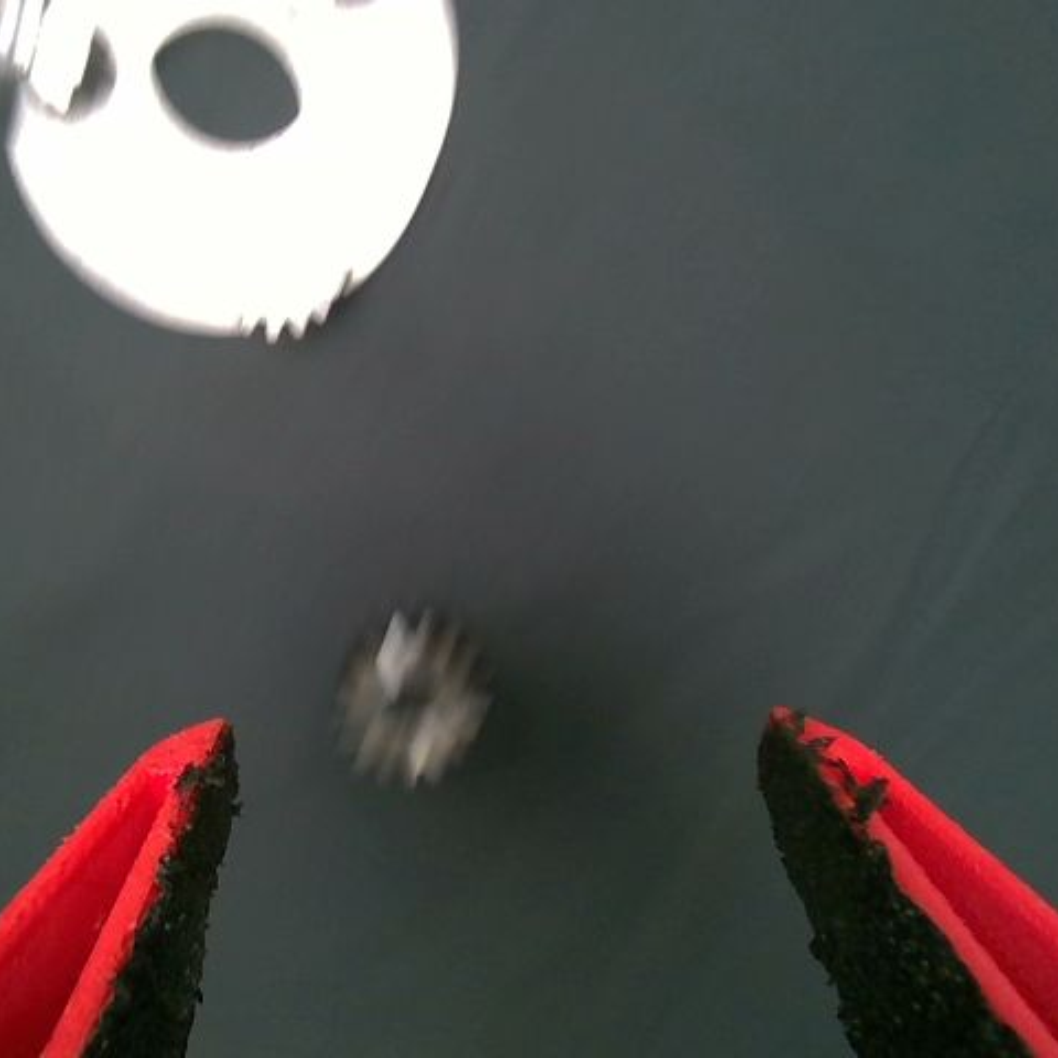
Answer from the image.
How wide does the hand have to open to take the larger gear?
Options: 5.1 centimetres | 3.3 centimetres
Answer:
5.1 centimetres
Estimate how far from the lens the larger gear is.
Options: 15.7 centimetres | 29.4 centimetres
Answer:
29.4 centimetres
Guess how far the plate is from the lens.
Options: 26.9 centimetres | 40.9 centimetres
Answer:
26.9 centimetres
